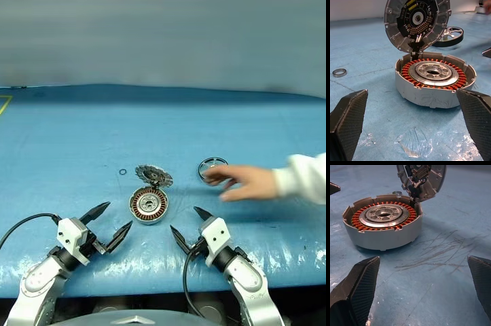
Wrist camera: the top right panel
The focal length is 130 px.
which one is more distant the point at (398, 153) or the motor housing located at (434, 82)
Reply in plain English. My answer is the motor housing located at (434, 82).
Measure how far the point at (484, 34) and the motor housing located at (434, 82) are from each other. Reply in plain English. About 13.9 in apart.
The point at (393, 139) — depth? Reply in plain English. Roughly 4.7 in.
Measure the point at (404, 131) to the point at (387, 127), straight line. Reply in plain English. Roughly 0.7 in in a straight line.
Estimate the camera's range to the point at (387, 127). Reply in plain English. 5.1 in, roughly.
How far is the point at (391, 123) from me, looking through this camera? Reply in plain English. 5.2 in from the camera.
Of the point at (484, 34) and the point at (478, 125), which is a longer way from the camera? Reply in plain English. the point at (484, 34)
